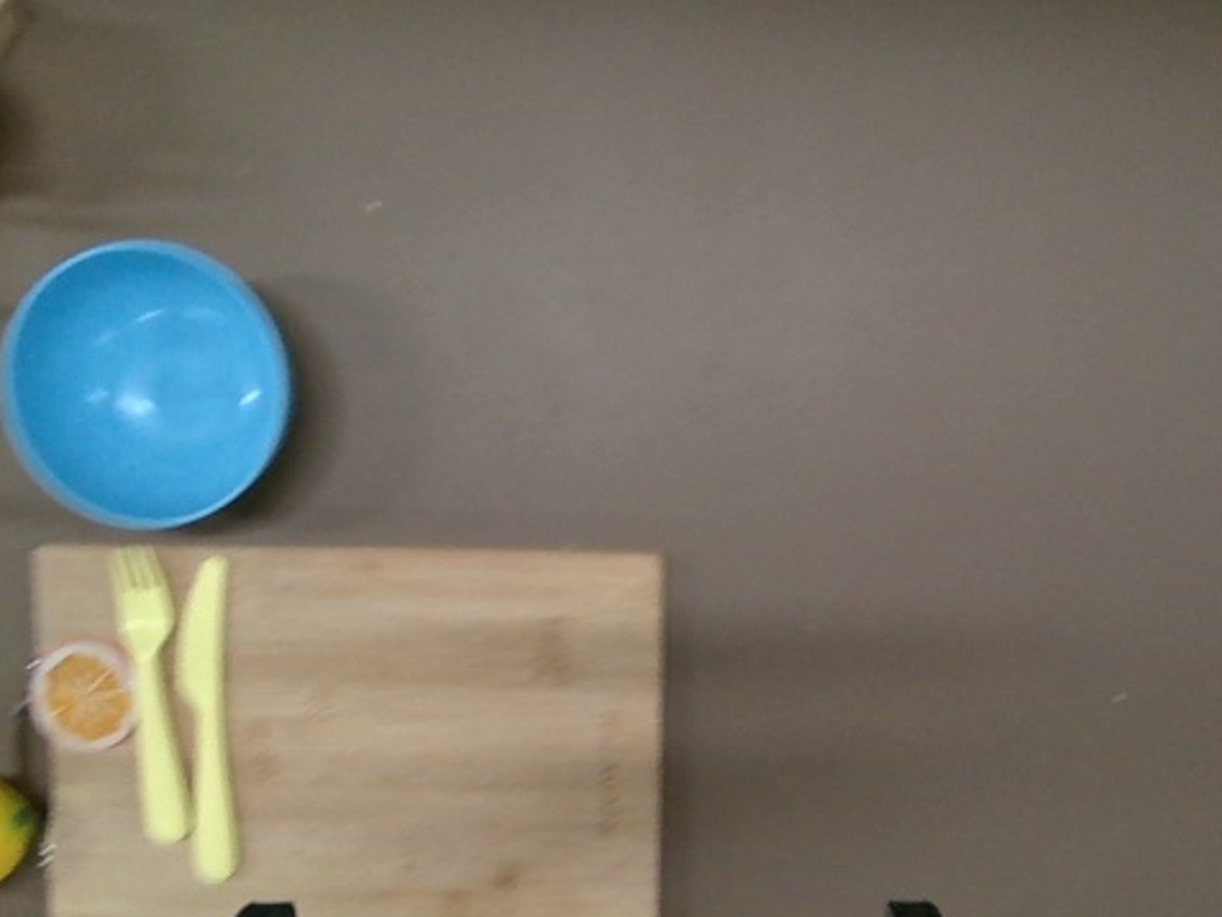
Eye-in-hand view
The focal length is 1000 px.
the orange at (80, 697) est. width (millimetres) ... 57
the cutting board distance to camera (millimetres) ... 523
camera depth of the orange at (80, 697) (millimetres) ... 519
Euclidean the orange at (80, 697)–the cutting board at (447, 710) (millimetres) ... 193
